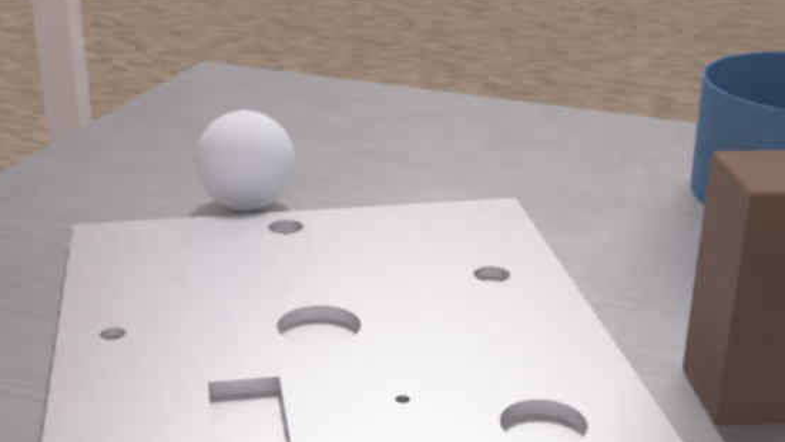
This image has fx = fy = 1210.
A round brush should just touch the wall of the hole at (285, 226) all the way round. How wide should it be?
1.4 cm.
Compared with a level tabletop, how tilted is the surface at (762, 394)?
90°.
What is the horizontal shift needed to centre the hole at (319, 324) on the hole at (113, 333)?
7.0 cm.
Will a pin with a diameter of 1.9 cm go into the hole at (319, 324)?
Yes.
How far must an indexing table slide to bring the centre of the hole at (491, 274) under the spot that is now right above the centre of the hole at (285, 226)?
9.1 cm.
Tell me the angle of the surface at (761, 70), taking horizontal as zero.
89°.
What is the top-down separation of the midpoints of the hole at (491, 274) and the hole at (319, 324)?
7.5 cm.
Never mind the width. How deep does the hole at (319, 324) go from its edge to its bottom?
0.6 cm.
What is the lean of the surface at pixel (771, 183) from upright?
90°.
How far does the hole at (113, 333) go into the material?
0.3 cm.
